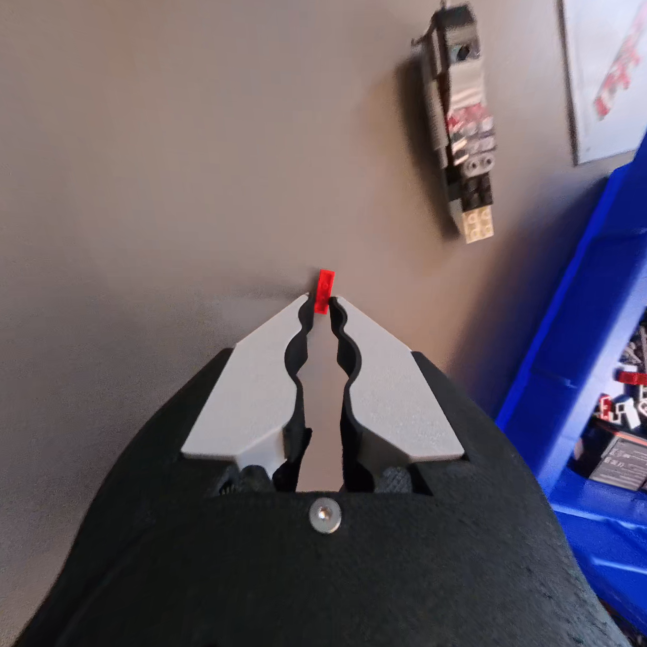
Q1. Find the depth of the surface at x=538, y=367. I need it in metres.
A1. The camera is 0.148 m from the surface at x=538, y=367.

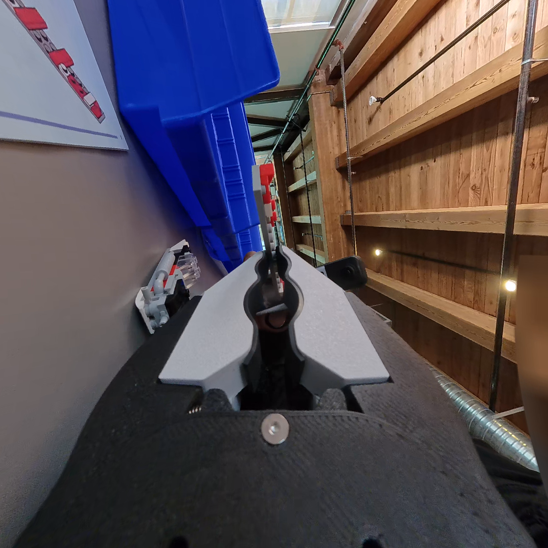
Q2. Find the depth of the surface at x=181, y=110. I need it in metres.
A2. The camera is 0.141 m from the surface at x=181, y=110.

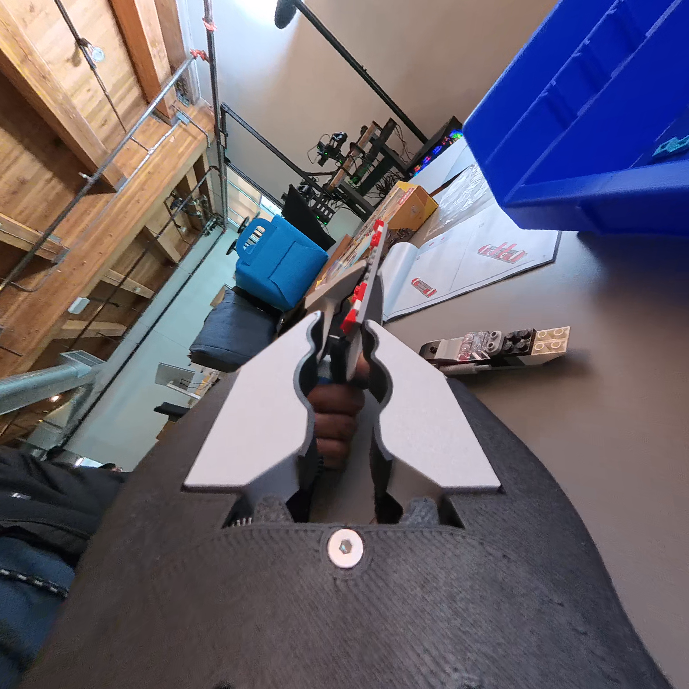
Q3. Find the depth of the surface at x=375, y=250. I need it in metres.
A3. The camera is 0.199 m from the surface at x=375, y=250.

